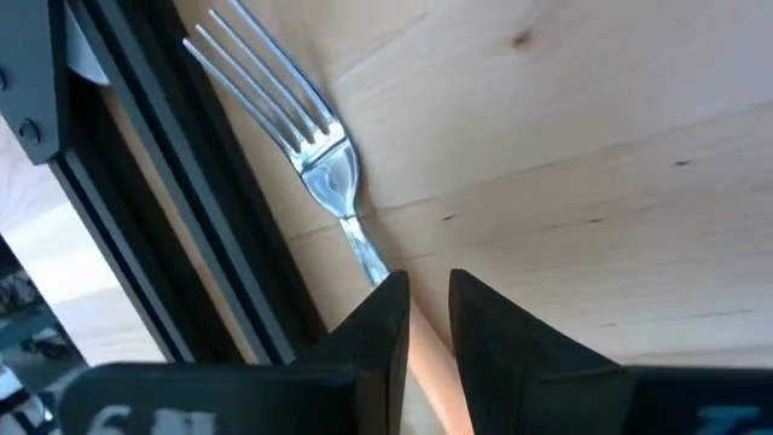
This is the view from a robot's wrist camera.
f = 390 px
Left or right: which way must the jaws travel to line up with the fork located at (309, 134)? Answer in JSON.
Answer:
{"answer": "left"}
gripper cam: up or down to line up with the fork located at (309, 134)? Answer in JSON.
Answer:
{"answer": "up"}
